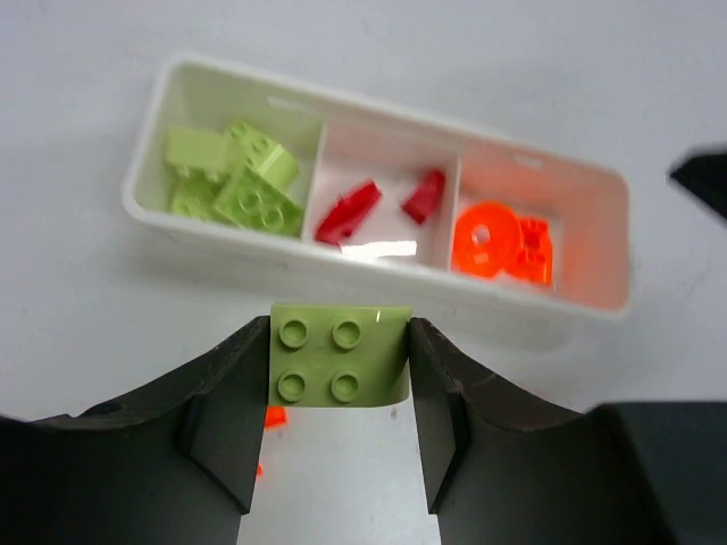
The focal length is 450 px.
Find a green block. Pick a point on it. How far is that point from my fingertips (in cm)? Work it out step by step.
Where the fingertips would meet: at (348, 327), depth ≈ 14.9 cm
Green block: at (336, 357), depth ≈ 13.6 cm
Forward = object depth - fingertip depth = 13.6 - 14.9 = -1.3 cm
Right of the fingertips ≈ -0.3 cm
Down from the fingertips ≈ 0.8 cm
Total distance = sqrt(forward^2 + right^2 + down^2) = sqrt((-1.3)^2 + (-0.3)^2 + 0.8^2) = 1.6 cm
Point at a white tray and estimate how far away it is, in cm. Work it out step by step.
Position in the image: (347, 139)
Edge pixels: (140, 138), (627, 265)
Size in the image = sqrt((627 - 140)^2 + (265 - 138)^2) = 503 px
Actual size ≈ 28.6 cm
Distance = focal length * actual size / size in the image = 450 * 28.6 / 503 = 25.6 cm
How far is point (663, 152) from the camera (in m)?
0.369
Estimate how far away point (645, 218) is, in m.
0.351
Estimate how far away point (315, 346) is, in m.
0.135
